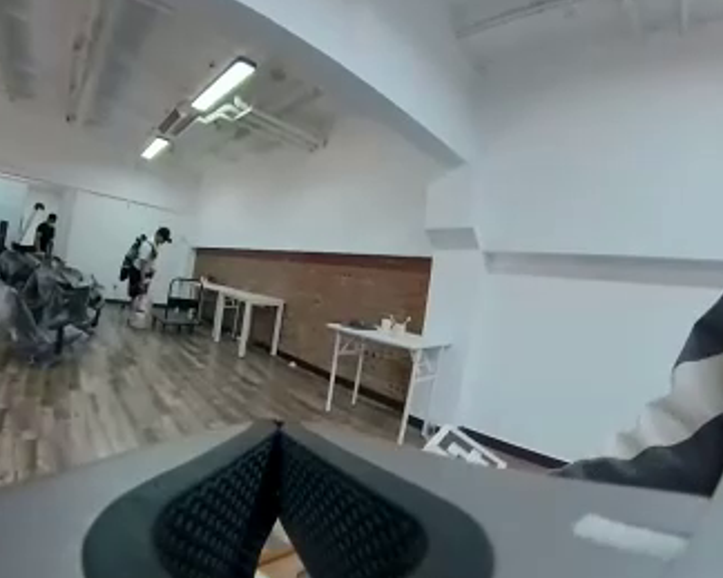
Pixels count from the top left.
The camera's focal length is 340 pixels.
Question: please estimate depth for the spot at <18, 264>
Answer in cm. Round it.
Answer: 284

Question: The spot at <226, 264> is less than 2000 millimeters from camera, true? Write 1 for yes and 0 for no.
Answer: 0

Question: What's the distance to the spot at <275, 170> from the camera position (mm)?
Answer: 4471

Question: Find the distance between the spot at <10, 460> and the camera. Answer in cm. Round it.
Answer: 93

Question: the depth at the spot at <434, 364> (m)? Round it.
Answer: 2.64

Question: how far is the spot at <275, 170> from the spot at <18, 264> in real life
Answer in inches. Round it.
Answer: 148

